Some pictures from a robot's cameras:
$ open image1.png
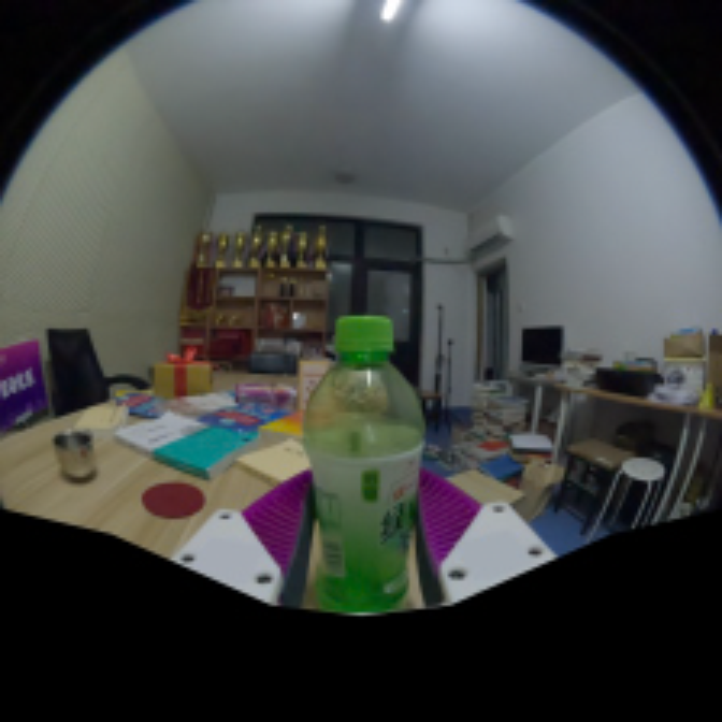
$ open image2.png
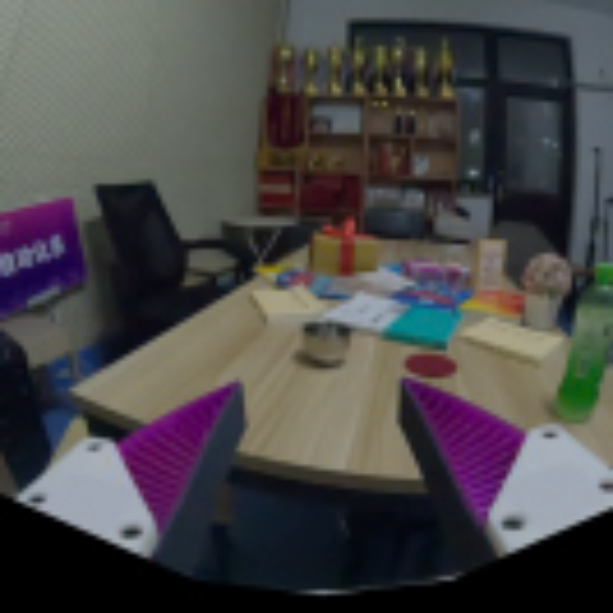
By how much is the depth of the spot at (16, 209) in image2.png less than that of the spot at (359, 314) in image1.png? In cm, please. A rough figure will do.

226

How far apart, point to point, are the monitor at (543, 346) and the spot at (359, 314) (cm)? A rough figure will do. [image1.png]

223

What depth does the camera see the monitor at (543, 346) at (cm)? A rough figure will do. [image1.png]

220

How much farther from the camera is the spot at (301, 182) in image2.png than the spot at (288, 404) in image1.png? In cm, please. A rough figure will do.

279

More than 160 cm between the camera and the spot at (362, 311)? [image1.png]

yes

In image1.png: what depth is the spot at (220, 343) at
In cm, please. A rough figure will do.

296

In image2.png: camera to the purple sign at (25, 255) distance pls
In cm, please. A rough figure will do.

138

